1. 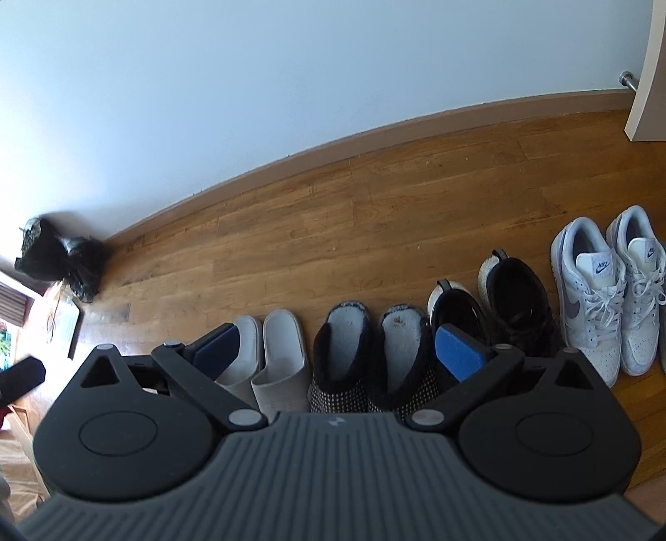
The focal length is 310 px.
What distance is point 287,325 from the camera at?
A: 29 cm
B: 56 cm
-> B: 56 cm
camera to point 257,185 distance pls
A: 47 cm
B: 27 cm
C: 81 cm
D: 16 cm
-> C: 81 cm
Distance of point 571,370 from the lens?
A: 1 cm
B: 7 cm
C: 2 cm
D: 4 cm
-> B: 7 cm
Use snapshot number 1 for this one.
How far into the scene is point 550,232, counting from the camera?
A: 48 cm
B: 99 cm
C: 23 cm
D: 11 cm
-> A: 48 cm
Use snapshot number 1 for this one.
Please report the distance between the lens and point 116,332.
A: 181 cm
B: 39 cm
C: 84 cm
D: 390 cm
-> C: 84 cm
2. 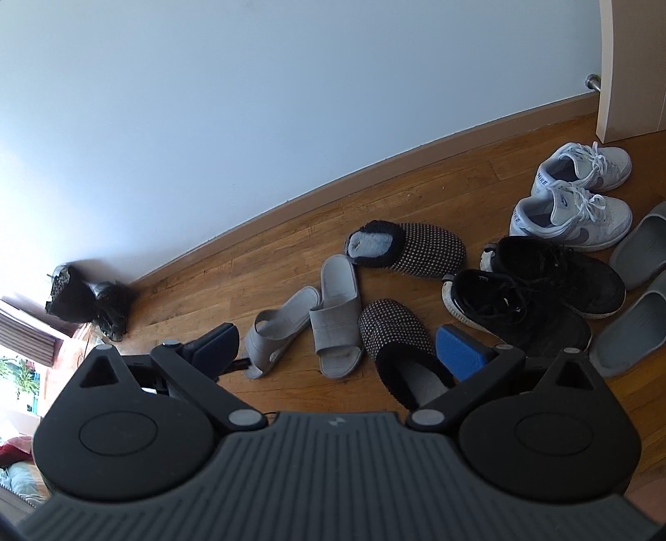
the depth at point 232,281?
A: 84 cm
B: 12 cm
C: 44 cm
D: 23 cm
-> A: 84 cm
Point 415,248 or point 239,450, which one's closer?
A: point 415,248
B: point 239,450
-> B: point 239,450
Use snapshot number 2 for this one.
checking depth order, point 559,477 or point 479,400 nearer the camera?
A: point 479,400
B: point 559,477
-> B: point 559,477
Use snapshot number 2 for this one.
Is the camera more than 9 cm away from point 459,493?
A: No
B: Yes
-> A: No
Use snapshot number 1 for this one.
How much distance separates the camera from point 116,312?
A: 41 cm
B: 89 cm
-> B: 89 cm
